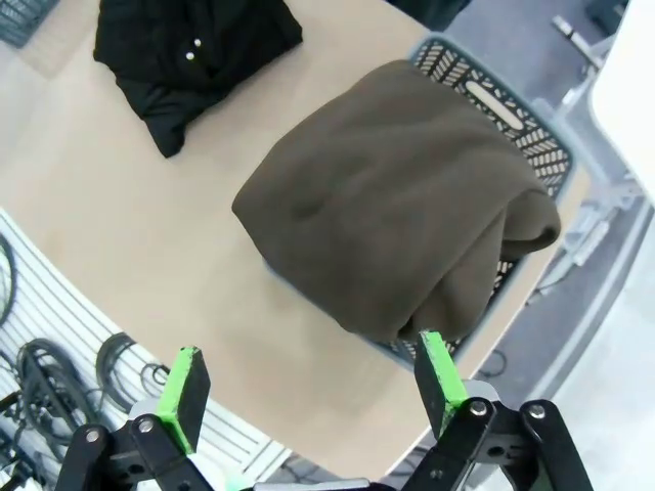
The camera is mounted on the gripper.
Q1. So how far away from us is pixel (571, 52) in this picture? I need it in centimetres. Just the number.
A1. 134.9

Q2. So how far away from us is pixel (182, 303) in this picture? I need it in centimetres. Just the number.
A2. 46.1

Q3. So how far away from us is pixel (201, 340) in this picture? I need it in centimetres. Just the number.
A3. 46.5

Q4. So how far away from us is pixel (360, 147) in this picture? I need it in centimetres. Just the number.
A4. 25.4

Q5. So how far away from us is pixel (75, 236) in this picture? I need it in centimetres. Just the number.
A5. 44.8

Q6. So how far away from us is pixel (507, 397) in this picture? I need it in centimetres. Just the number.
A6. 141.6

